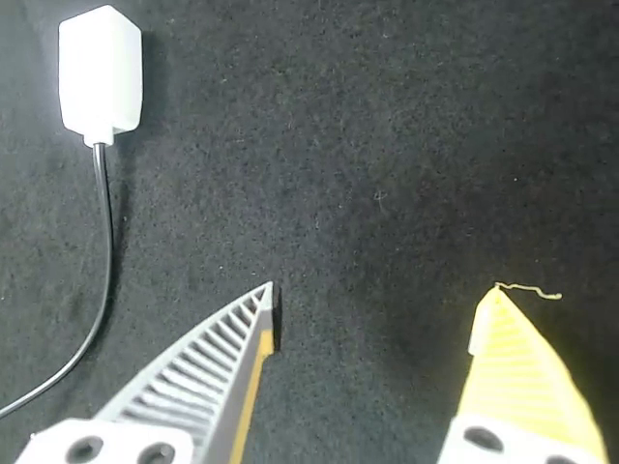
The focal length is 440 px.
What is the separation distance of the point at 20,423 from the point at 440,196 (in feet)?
0.867

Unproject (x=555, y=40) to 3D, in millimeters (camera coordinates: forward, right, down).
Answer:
(155, 87, -69)

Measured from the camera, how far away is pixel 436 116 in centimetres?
17.0

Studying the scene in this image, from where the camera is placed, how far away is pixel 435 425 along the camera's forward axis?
152mm

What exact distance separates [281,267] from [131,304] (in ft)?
0.300

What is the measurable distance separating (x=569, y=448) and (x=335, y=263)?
0.377 feet

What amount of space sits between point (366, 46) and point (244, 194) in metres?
0.085

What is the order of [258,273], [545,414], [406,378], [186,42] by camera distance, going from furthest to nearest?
[186,42], [258,273], [406,378], [545,414]

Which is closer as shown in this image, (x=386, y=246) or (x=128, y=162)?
(x=386, y=246)

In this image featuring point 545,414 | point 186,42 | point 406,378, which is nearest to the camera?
point 545,414

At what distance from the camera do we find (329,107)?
0.193 m

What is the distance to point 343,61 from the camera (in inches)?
7.64

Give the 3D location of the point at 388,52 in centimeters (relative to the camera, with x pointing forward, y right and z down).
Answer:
(18.5, 3.4, -7.7)

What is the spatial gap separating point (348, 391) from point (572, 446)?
10.3 centimetres

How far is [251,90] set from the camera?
214 mm

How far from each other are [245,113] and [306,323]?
0.106 m

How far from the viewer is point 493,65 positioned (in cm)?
16.3

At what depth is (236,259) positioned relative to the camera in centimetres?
20.2

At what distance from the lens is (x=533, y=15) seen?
16.0 centimetres

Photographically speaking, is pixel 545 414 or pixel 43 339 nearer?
pixel 545 414

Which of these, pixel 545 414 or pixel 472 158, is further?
pixel 472 158

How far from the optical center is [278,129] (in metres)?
0.203

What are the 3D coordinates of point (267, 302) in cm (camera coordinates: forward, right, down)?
(12.0, -1.1, 1.9)
